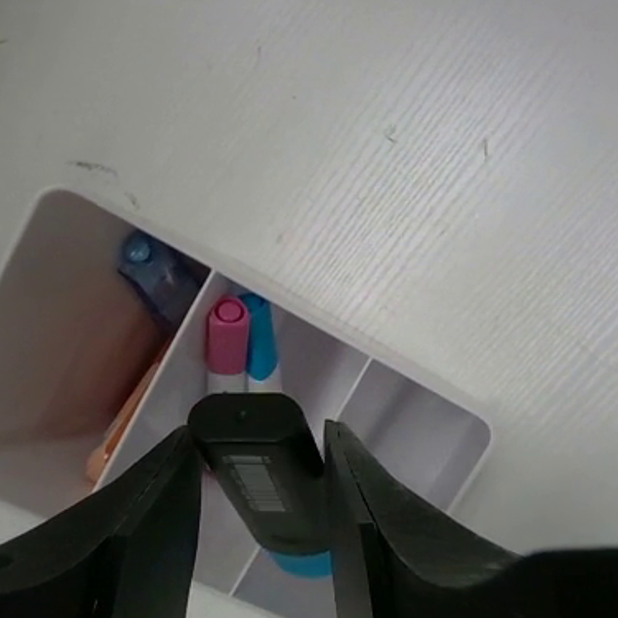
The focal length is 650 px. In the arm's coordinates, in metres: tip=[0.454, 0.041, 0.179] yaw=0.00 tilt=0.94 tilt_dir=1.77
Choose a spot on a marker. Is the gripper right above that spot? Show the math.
Marker: pixel (228, 318)
Going straight down, the gripper lands at: (262, 439)
Error right in the picture ≈ -0.026 m
Error up in the picture ≈ 0.032 m
Picture right, in the arm's axes = (cos(yaw), sin(yaw)) = (cos(0.00), sin(0.00)) = (1.000, 0.000)
Picture up, in the arm's axes = (-sin(yaw), cos(yaw)) = (0.000, 1.000)
Move = error right × picture right + error up × picture up = -0.026 × (1.000, 0.000) + 0.032 × (0.000, 1.000) = (-0.026, 0.032) m
Goal = tip + move = (0.454, 0.041) + (-0.026, 0.032) = (0.428, 0.073) m
Length of the move = √((-0.026)² + 0.032²) = 0.041 m
Lined up (within 0.02 m)? 0.041 ≥ 0.02, so no
